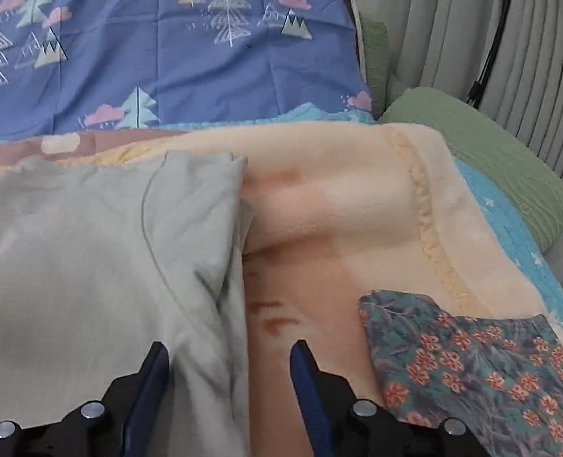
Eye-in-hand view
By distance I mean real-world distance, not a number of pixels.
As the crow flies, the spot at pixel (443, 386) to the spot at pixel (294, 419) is 0.094 m.
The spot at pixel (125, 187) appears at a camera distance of 0.206 m.
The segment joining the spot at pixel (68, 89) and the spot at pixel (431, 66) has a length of 1.021 m.
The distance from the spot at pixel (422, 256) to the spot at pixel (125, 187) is 0.290 m.
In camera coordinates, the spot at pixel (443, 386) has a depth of 0.155 m.
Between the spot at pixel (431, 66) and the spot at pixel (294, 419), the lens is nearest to the spot at pixel (294, 419).
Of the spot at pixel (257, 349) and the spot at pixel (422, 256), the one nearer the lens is the spot at pixel (257, 349).
